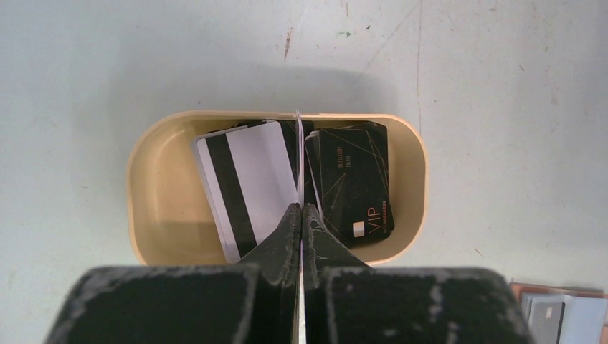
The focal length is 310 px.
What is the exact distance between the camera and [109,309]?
0.031 m

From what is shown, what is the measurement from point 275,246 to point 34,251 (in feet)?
0.602

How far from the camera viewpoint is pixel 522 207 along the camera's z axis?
311 millimetres

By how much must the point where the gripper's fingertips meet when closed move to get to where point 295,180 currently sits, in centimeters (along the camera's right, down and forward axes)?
(-0.6, -1.3, 6.1)

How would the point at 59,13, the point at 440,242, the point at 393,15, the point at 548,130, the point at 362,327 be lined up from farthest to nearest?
the point at 548,130, the point at 440,242, the point at 393,15, the point at 59,13, the point at 362,327

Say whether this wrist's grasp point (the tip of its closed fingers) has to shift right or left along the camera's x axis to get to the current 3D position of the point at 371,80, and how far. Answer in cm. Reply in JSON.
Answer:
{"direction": "right", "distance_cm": 5.4}

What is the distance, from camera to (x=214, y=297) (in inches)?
1.24

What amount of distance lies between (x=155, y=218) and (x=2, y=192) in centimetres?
8.3

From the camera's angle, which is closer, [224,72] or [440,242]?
[224,72]

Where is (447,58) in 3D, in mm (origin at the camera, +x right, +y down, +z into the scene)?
(123, -100, 266)

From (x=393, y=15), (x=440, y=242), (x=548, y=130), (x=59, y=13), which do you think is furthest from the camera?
(x=548, y=130)

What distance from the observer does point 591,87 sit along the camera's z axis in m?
0.326

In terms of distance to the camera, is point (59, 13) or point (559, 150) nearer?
point (59, 13)

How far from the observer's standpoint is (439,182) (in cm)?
27.5

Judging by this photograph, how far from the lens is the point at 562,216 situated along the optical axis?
0.331 m

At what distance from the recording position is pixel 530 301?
312 millimetres

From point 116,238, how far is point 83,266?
0.085 feet

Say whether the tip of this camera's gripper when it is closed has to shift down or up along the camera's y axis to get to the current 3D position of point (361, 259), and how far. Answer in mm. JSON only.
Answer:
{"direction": "down", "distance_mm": 42}

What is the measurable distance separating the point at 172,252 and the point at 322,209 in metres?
0.104

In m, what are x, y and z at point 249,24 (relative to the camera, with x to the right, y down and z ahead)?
(-0.039, -0.103, 0.212)

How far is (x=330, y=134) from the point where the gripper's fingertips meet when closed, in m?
0.082

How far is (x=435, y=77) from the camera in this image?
0.264 meters

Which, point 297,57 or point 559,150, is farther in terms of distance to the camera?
point 559,150

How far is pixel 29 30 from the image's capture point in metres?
0.175

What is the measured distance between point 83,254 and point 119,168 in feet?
0.194

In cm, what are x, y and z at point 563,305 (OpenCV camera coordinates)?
(27.7, 14.3, 32.9)

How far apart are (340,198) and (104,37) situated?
0.600ft
